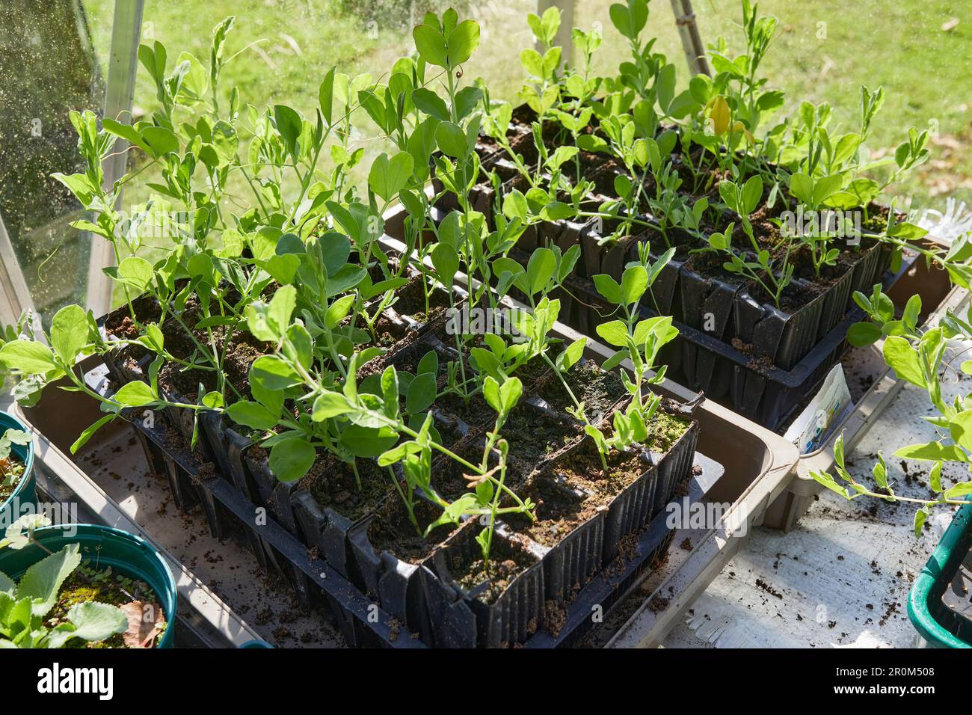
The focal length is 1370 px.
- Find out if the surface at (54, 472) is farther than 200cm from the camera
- Nope
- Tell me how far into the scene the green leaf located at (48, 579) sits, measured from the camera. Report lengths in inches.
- 35.5in
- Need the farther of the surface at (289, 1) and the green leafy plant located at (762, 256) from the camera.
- The surface at (289, 1)
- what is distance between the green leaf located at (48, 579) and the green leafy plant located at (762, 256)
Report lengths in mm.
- 598mm
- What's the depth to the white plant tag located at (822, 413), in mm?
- 1122mm
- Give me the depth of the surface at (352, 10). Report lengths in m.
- 1.419m
